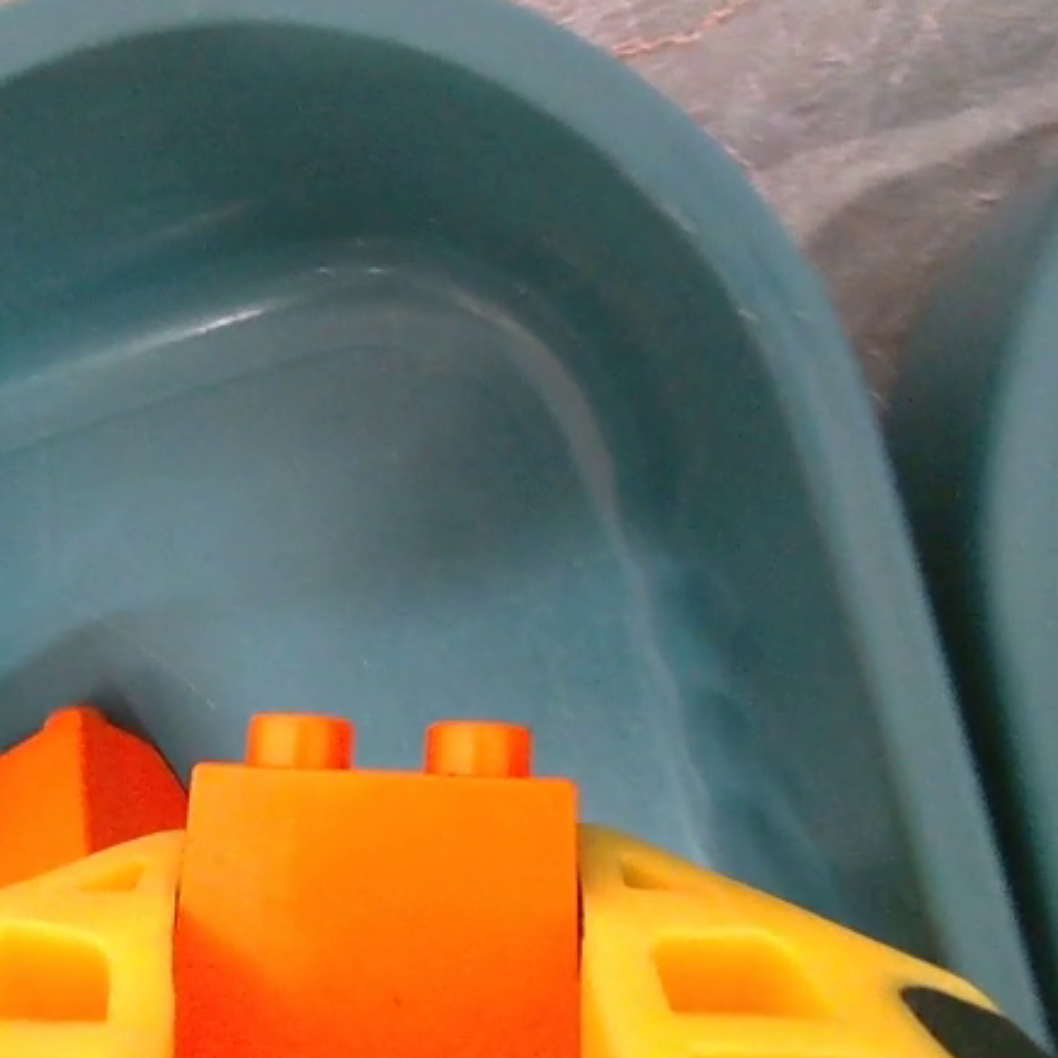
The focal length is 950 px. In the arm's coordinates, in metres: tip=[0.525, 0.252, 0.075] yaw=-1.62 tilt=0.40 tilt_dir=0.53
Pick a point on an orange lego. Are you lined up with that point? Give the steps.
Orange lego: pixel (374, 937)
Spot straight below the gripper: (392, 880)
Gap right in the picture: about 0.004 m
Gap up in the picture: about 0.007 m (measured parallel to the ground, though from here the point appears below the landing spot)
Picture right, in the arm's axes = (cos(yaw), sin(yaw)) = (cos(-1.62), sin(-1.62)) = (-0.049, -0.999)
Picture up, in the arm's axes = (-sin(yaw), cos(yaw)) = (0.999, -0.049)
Move = gap right * picture right + gap up * picture up = 0.004 * (-0.049, -0.999) + 0.007 * (0.999, -0.049) = (0.007, -0.004) m
Target = tip + move = (0.525, 0.252) + (0.007, -0.004) = (0.532, 0.248) m
Length of the move = sqrt(0.007^2 + (-0.004)^2) = 0.008 m
Lined up (within 0.02 m)? 0.008 < 0.02, so yes
